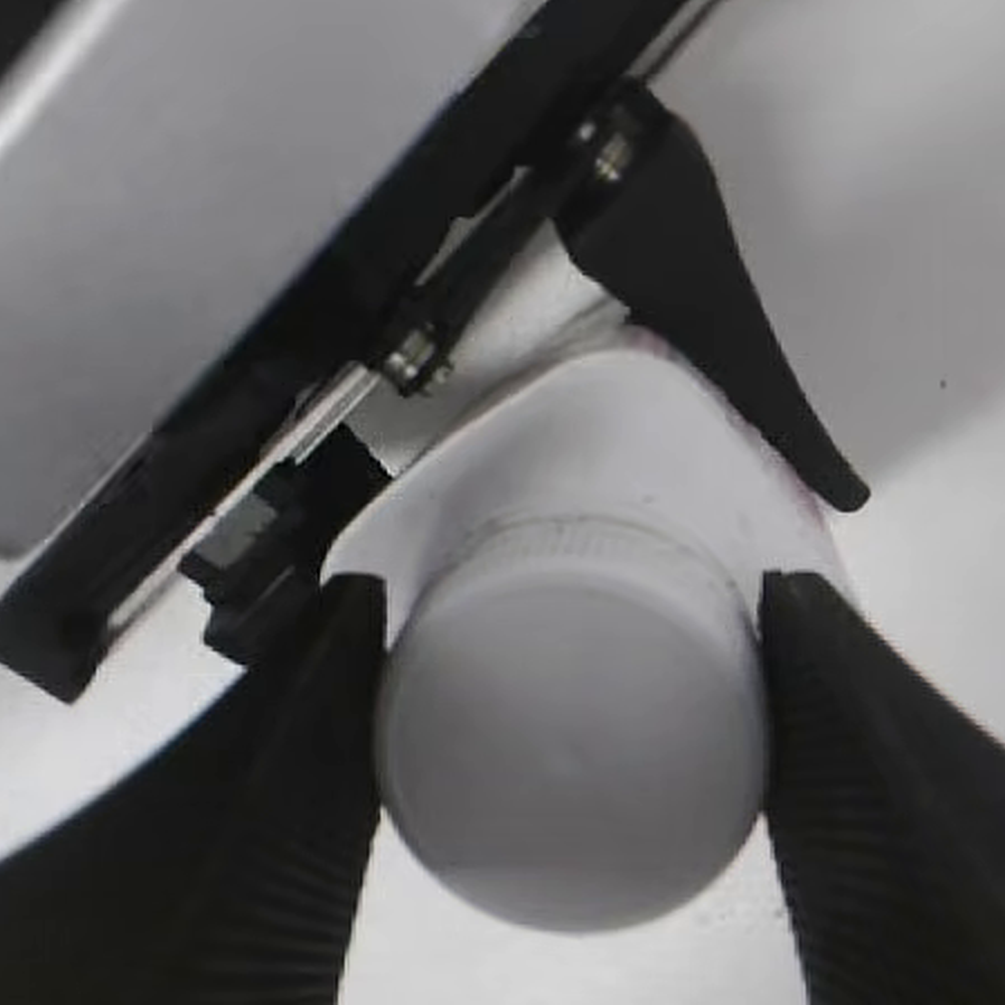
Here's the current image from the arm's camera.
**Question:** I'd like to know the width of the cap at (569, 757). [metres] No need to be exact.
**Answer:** ~0.04 metres

